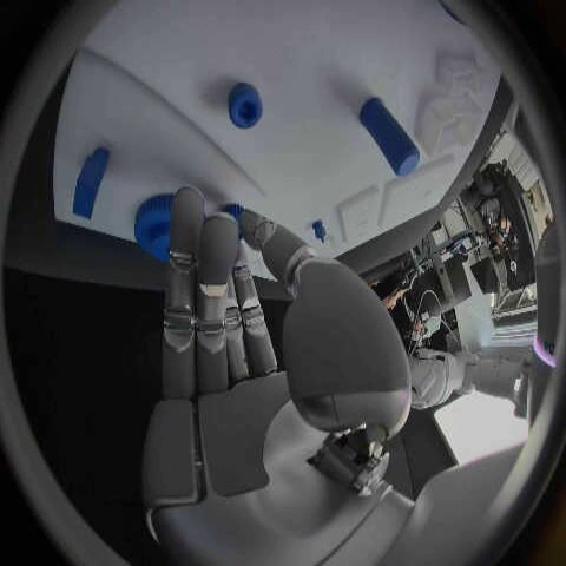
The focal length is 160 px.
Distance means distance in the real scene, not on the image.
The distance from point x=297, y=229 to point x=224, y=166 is 111 mm.
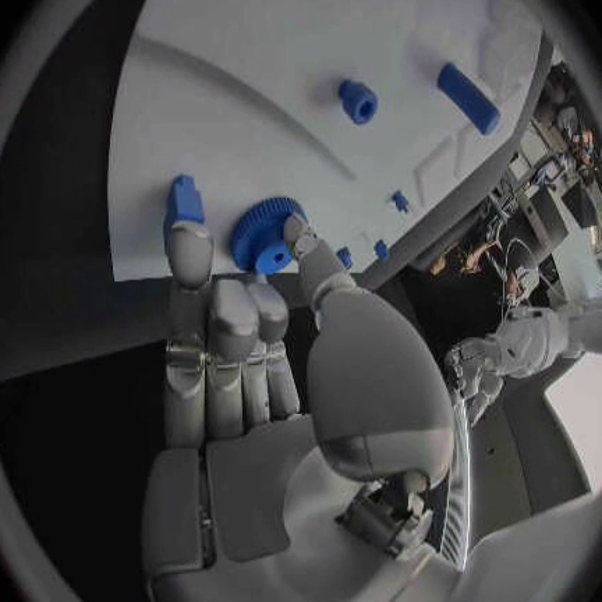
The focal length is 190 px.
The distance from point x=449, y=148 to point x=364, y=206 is 108 mm.
